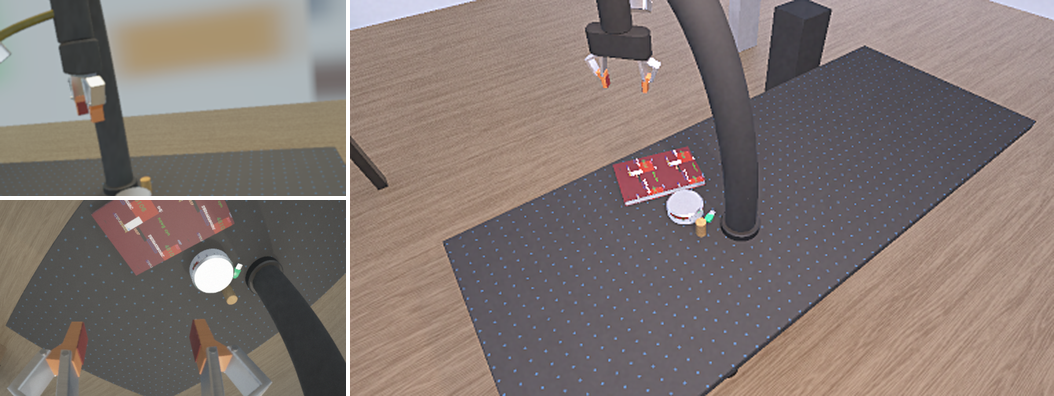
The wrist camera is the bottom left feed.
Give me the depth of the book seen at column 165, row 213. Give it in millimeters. The book seen at column 165, row 213 sits about 342 mm away.
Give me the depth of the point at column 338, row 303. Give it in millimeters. The point at column 338, row 303 sits about 1991 mm away.
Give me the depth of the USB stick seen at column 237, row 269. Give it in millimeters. The USB stick seen at column 237, row 269 sits about 441 mm away.
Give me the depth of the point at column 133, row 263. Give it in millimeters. The point at column 133, row 263 sits about 392 mm away.
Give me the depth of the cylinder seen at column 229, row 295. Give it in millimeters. The cylinder seen at column 229, row 295 sits about 443 mm away.
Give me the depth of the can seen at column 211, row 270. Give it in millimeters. The can seen at column 211, row 270 sits about 400 mm away.
